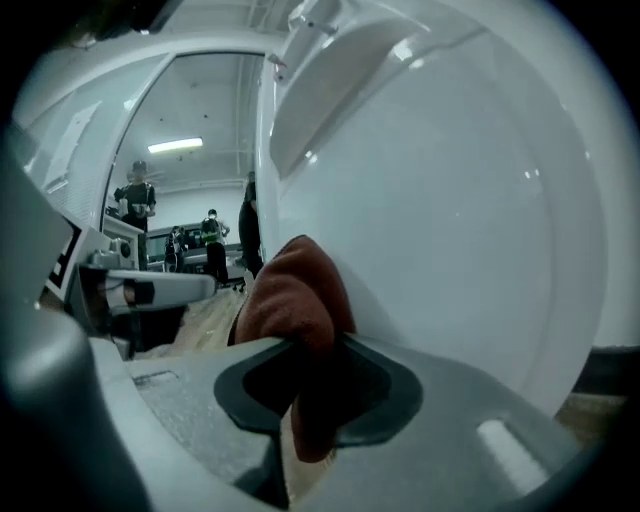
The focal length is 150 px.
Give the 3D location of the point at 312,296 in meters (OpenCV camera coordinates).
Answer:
(-0.006, 0.028, 0.106)

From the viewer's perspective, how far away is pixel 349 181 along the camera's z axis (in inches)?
3.59

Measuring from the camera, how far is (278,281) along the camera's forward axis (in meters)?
0.110

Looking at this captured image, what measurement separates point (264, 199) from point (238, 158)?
3825mm

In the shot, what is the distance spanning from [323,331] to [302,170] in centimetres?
15.2

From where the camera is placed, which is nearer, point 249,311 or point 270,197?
point 249,311

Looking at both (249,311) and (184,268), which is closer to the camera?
(249,311)

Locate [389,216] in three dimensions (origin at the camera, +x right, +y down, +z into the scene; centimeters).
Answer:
(3.4, -2.0, 7.0)

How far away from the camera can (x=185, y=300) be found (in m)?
0.108

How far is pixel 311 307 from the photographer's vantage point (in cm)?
10.0

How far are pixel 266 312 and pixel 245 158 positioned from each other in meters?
4.436

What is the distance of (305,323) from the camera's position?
9.2 cm

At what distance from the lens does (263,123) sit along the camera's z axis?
0.653m

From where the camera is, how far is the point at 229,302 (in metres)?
1.376

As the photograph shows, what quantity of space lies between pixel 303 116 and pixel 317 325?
0.552ft

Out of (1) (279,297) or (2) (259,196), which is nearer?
(1) (279,297)

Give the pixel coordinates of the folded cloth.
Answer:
(295,295)

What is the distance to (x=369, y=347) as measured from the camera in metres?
0.078
